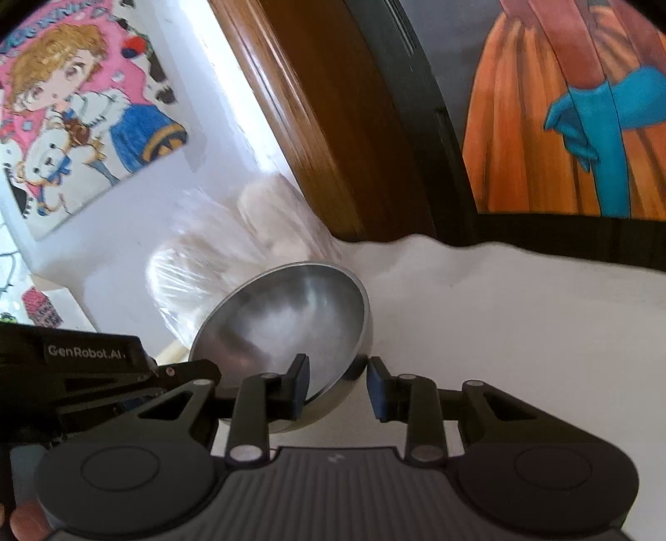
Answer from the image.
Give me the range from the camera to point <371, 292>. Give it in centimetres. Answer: Approx. 32.1 centimetres.
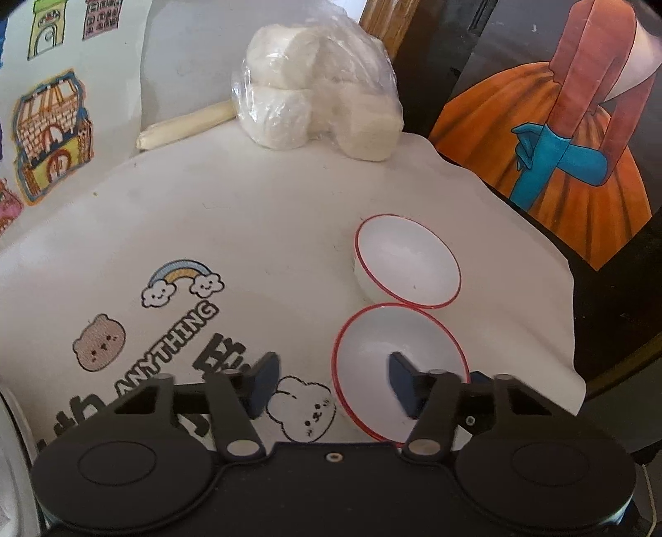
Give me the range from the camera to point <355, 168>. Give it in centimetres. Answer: Approx. 35.0 centimetres.
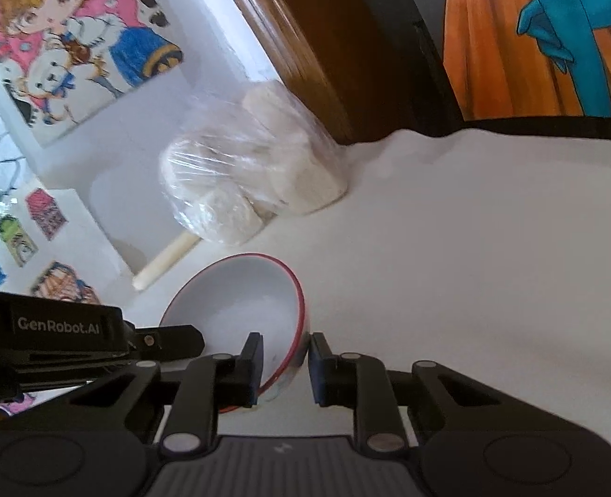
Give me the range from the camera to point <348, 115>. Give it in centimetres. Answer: Approx. 51.1 centimetres.
